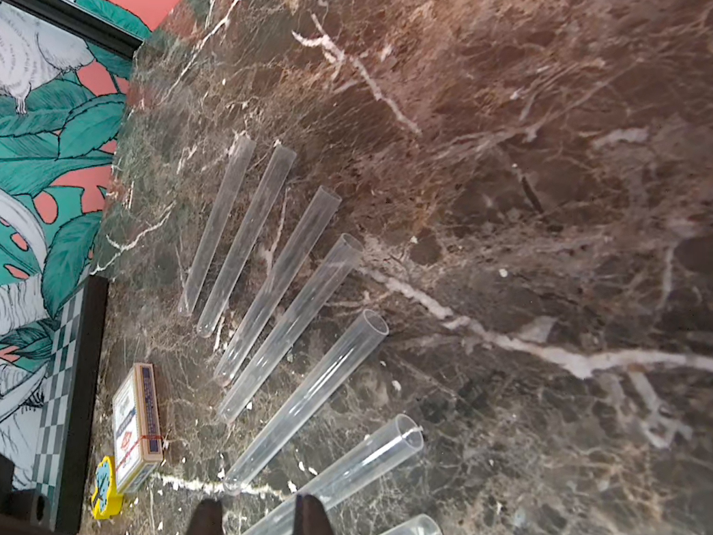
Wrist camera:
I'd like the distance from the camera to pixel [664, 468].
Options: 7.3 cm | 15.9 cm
15.9 cm
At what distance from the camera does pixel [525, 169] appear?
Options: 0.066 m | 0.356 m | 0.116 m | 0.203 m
0.203 m
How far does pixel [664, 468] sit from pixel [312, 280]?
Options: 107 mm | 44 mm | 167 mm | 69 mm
167 mm
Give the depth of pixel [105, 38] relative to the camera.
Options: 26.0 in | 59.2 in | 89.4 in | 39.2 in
26.0 in
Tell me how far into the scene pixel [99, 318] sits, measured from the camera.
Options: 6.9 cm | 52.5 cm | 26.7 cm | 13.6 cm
52.5 cm
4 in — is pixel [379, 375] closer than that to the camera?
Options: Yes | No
No
